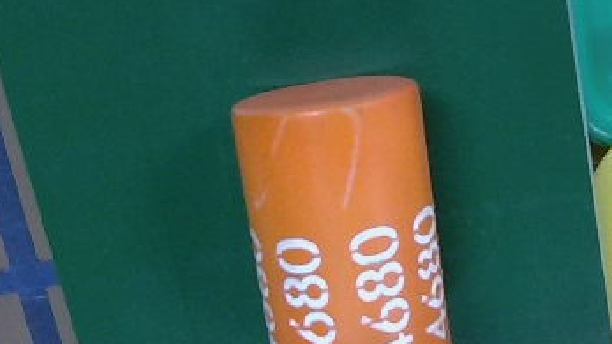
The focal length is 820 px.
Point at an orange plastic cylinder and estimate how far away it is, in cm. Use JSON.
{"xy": [332, 150], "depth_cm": 17.8}
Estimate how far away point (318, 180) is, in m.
0.179
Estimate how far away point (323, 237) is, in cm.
18.2
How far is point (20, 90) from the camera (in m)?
0.211
